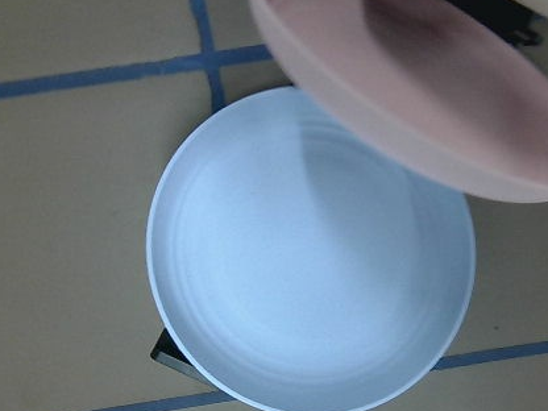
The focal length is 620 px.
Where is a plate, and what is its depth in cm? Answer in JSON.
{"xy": [311, 265], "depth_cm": 42.8}
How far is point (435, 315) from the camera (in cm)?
41.3
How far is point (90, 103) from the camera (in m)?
0.408
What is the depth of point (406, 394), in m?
0.490
